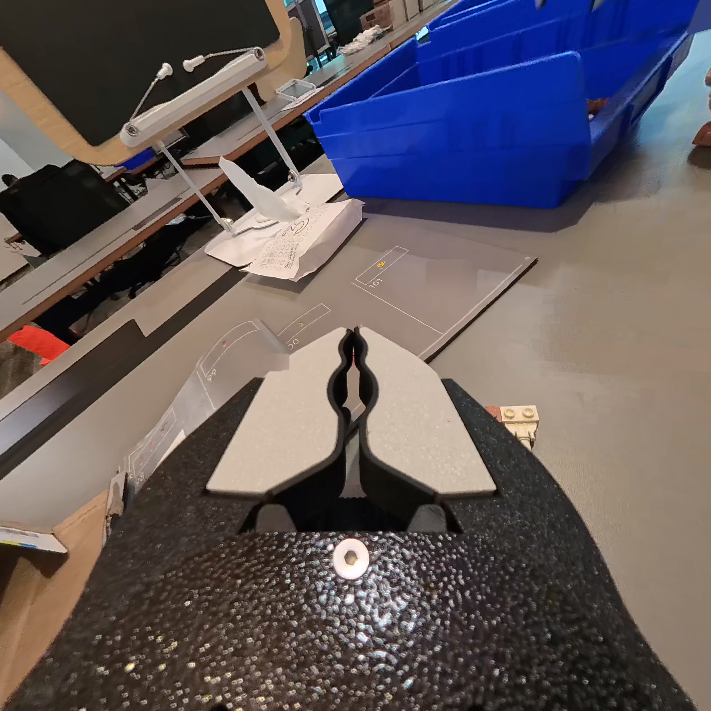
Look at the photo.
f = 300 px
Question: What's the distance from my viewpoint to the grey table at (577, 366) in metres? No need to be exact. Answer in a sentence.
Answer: It's about 0.16 m away.

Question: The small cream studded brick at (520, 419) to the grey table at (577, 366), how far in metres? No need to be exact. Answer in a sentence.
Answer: It's about 0.05 m.

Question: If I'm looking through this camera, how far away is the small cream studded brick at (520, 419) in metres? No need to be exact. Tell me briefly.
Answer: Close to 0.14 m.

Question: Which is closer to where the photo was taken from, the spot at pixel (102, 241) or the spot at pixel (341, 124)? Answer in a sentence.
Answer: The spot at pixel (341, 124) is closer to the camera.

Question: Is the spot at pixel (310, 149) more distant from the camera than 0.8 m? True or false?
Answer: True.

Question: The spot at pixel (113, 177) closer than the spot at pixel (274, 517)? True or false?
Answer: False.

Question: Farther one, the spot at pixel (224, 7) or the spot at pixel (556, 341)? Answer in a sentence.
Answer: I'd go with the spot at pixel (224, 7).

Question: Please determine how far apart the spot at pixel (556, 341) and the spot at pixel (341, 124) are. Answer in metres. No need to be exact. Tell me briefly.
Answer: roughly 0.30 m

